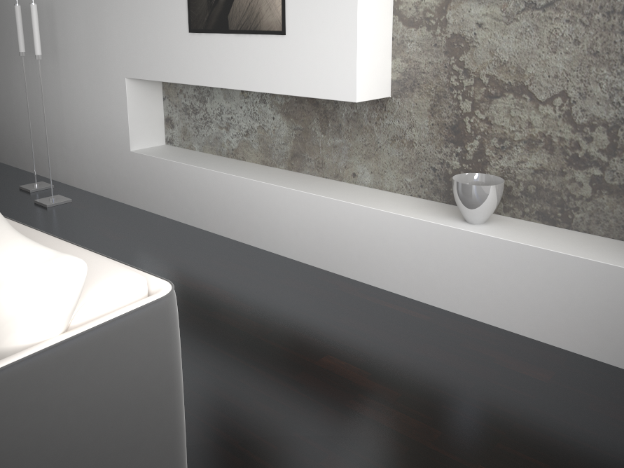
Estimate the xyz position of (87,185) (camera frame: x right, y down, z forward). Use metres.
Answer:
(-1.65, -0.36, 4.54)

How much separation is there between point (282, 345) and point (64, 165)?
300cm

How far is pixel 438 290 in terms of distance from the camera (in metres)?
2.76

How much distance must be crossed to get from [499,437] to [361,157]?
1613mm

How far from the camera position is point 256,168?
361cm

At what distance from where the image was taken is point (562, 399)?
215 centimetres

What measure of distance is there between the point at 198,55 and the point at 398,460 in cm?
241

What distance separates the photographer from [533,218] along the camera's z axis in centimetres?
267

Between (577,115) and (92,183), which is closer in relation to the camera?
(577,115)

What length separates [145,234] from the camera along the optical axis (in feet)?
12.1

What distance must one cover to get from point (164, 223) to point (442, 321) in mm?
1958

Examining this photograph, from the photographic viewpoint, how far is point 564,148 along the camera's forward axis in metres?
2.50

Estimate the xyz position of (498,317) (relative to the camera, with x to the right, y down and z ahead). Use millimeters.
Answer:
(769, 339, 2600)

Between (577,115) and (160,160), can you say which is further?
(160,160)

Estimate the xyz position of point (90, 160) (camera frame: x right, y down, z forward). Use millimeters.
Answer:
(-1597, -528, 4434)

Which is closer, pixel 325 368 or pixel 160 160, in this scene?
pixel 325 368

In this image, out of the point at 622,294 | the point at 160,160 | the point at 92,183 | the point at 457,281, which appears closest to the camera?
the point at 622,294

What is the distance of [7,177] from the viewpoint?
4.95 metres

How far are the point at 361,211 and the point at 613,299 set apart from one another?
1.13 meters

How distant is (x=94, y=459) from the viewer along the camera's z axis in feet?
4.31

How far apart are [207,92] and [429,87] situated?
5.26ft

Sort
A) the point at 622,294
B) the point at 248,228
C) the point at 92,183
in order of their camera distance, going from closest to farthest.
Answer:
the point at 622,294 → the point at 248,228 → the point at 92,183

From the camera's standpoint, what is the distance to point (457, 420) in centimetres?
205
